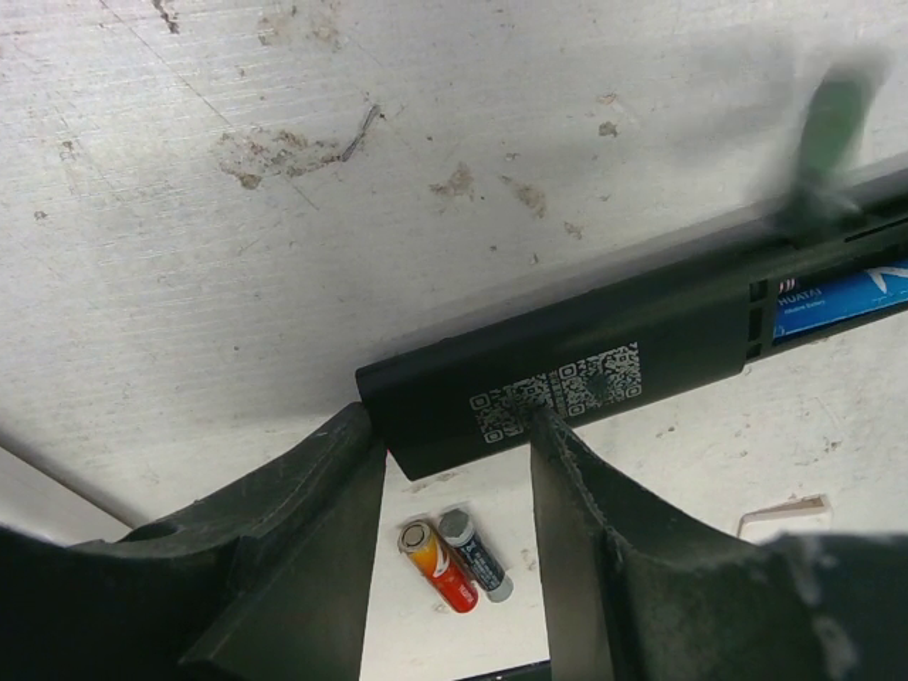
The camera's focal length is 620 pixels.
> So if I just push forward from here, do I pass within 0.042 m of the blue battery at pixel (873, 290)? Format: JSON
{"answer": false}
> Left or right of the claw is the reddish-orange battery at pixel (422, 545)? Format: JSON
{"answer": "left"}
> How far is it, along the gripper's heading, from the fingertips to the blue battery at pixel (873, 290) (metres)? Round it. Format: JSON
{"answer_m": 0.02}
